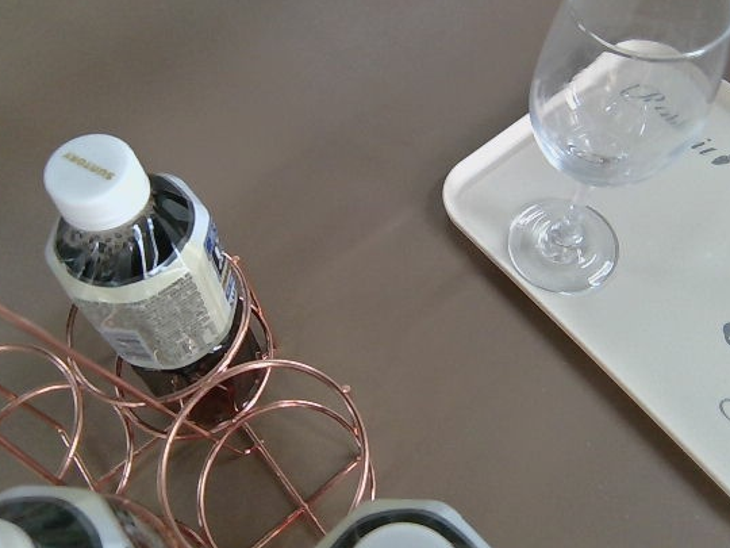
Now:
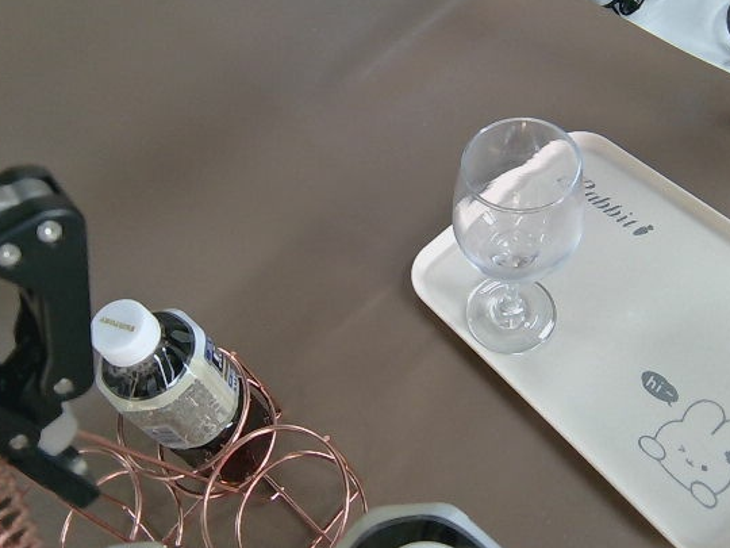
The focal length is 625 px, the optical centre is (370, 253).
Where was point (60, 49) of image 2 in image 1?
out of view
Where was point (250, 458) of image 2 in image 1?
[230, 397]
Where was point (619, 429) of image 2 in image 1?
[696, 389]
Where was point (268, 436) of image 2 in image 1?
[260, 373]
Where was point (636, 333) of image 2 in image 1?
[715, 277]
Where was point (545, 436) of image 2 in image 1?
[604, 393]
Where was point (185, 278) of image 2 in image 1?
hidden
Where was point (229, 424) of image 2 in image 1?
[216, 347]
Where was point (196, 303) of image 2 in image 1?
hidden
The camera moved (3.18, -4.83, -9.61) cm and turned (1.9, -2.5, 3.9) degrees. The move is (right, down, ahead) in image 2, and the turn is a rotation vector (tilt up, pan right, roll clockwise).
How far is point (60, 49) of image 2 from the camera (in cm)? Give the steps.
Same point in image 1: out of view, so can't triangulate
Depth ≈ 76.4 cm
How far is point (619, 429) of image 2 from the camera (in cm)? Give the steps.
Same point in image 1: (696, 389)
Lens distortion: small
With the camera's turn undone = (696, 389) rotated by (-1.9, 2.5, -3.9) degrees = (744, 390)
Disparity in x = 744 - 619 = 125 px
Pixels from centre = 744 - 370 = 374 px
Depth = (focal length · move right - pixels from centre · move ahead) / disparity = (625 · 3.18 - 374 · (-9.61)) / 125 = (1987.5 - (-3594.14)) / 125 = 5581.64 / 125 = 44.7 cm
